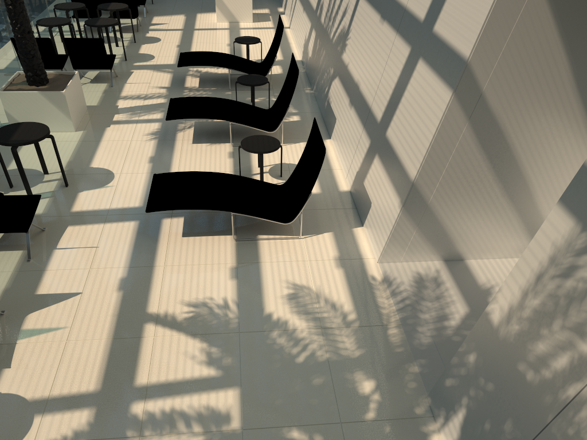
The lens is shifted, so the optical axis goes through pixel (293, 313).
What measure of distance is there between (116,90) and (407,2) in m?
6.22

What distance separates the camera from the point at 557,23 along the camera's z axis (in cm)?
427

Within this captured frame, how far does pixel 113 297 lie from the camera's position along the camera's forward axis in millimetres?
5262

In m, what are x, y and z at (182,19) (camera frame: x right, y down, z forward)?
(-3.11, -8.23, 14.00)

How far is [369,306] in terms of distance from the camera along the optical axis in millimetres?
5279

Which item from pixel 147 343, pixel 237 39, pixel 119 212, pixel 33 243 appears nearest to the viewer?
pixel 147 343

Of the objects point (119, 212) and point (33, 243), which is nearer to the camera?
point (33, 243)

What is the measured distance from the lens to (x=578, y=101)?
476 centimetres

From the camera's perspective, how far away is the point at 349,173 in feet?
23.5

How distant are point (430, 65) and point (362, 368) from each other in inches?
125

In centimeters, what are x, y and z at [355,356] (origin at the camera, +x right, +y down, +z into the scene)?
(59, 41, 475)

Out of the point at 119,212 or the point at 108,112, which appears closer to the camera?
the point at 119,212

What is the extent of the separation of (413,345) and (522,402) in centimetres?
169

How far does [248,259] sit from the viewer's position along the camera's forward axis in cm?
583

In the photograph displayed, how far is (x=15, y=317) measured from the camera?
4995 millimetres

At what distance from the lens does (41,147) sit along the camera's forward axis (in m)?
7.81

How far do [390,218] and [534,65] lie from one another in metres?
1.95

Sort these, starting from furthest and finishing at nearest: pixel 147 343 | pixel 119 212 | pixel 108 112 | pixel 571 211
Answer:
pixel 108 112 → pixel 119 212 → pixel 147 343 → pixel 571 211

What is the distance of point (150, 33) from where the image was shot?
1281 cm

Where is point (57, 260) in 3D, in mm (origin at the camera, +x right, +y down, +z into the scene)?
(-2696, -600, 5698)

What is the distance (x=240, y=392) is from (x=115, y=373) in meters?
1.15

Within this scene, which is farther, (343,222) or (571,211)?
(343,222)

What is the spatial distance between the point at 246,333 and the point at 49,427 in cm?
190
